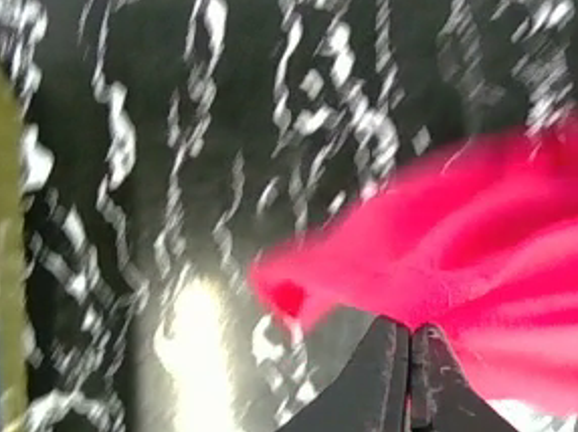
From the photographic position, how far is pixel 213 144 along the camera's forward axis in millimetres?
455

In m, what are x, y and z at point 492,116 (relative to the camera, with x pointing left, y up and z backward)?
(-0.116, 0.057, -0.439)

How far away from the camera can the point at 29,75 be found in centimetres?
46.7

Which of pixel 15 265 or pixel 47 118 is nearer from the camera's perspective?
pixel 15 265

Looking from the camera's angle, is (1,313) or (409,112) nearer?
(1,313)

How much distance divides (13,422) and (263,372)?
0.419 feet

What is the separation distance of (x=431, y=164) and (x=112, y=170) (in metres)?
0.178

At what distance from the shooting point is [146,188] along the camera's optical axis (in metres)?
0.458

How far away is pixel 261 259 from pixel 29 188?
0.134 m

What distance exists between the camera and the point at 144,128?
0.459m

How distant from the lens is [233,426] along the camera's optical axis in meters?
0.449

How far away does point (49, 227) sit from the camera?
0.463 m

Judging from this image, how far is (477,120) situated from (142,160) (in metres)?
0.189

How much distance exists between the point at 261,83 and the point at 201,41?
4.1cm

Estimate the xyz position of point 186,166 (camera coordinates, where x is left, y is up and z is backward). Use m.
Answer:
(0.055, 0.027, -0.457)

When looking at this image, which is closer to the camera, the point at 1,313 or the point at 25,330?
the point at 1,313

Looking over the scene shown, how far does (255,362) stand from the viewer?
0.449m

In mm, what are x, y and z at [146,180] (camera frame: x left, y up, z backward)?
(77, 19, -459)

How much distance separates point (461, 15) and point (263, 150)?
136 mm

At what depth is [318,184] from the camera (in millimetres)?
448

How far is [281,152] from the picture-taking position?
45.1 centimetres
